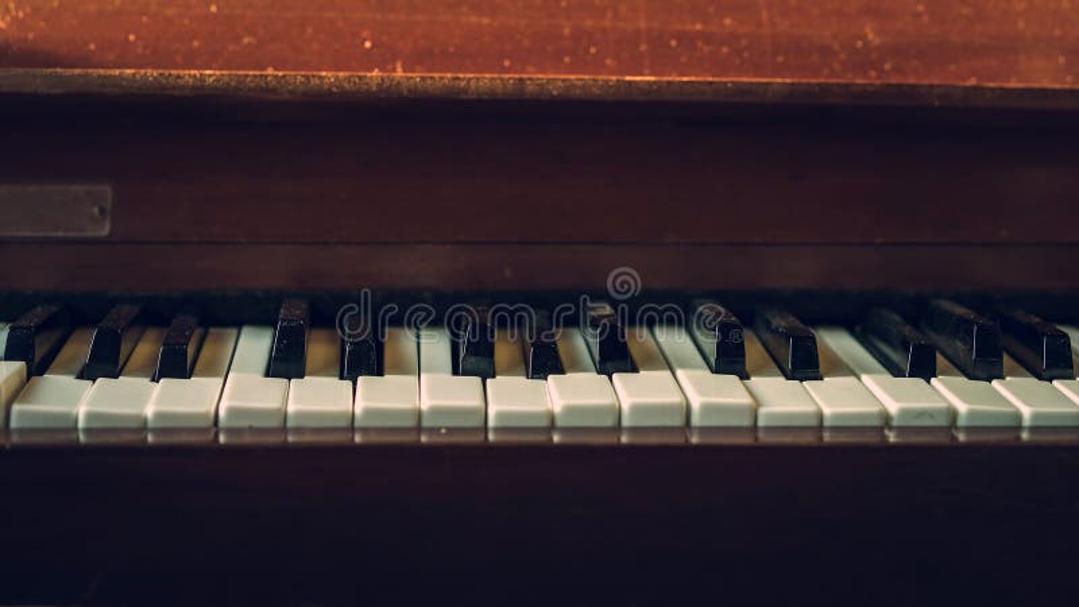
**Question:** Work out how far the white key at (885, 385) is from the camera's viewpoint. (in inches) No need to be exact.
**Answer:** 25 in

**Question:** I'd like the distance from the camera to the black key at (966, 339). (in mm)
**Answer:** 646 mm

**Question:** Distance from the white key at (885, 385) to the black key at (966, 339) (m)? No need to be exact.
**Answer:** 0.05 m

